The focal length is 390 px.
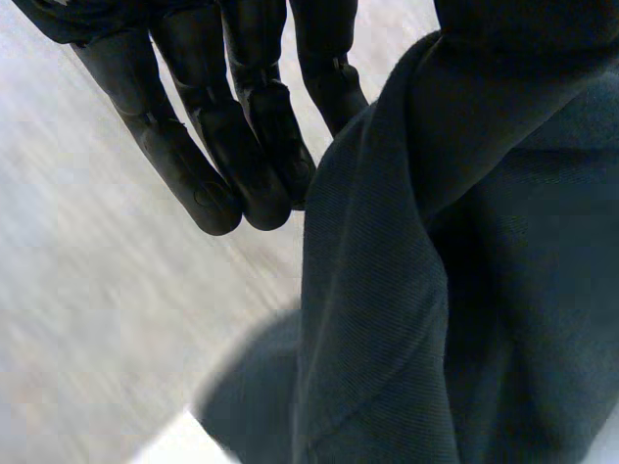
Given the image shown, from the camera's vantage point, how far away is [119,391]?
51.1cm

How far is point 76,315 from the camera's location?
495 mm

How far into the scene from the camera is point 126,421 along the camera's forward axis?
1.679 feet

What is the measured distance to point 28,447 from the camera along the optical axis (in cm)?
46.3

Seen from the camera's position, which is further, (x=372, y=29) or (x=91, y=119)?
(x=372, y=29)

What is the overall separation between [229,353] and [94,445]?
203mm

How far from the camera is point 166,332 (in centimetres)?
54.1

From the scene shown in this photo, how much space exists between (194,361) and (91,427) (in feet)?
0.482

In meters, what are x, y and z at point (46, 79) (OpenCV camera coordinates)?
(-0.343, -0.199, 0.498)

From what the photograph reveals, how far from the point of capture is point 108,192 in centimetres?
52.1

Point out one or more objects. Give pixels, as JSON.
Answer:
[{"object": "cloth", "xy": [465, 289]}]

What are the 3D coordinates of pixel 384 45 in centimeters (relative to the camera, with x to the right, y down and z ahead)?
(14.3, -35.5, 72.9)

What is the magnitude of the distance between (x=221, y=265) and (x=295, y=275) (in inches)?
4.76

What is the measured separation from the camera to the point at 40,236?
484mm

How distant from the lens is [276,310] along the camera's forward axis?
2.007ft

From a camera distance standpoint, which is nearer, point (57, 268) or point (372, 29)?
point (57, 268)

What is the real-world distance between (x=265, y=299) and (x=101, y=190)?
28.2 centimetres
